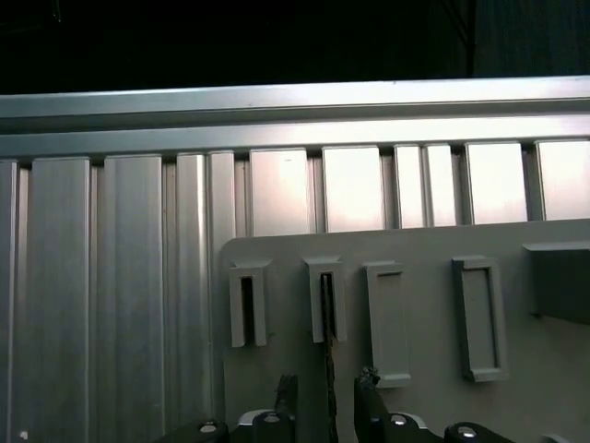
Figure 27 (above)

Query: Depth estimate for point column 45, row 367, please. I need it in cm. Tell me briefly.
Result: 19 cm.
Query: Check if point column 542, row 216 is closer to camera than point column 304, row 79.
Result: Yes.
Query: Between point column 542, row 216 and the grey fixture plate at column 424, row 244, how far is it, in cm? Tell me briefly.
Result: Best guess: 7 cm.
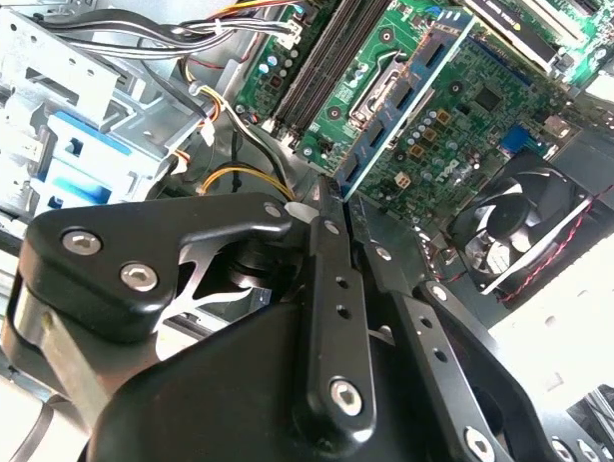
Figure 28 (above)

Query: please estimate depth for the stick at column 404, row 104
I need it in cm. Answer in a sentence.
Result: The stick at column 404, row 104 sits about 15 cm away.
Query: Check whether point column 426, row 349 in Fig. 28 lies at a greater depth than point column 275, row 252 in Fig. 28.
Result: No.
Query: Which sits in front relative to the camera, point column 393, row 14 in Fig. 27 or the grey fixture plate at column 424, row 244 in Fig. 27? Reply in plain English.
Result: The grey fixture plate at column 424, row 244 in Fig. 27, by the look of it.
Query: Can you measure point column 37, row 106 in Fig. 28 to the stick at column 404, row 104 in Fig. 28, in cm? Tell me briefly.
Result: Approximately 20 cm.
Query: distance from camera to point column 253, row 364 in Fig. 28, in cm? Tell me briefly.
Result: Looks like 7 cm.
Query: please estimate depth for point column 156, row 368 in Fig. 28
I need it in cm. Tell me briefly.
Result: Roughly 6 cm from the viewpoint.
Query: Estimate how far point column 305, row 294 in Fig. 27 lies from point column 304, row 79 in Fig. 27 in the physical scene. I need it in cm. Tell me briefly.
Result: Around 95 cm, point to point.
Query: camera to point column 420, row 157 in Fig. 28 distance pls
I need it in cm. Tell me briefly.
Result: About 37 cm from the camera.
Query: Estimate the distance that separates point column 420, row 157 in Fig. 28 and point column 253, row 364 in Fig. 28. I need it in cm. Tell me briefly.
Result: ~33 cm
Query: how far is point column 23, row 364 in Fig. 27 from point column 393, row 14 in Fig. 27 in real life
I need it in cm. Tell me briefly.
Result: Roughly 118 cm.
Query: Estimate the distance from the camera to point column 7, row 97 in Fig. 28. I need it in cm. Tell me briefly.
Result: 21 cm or so.
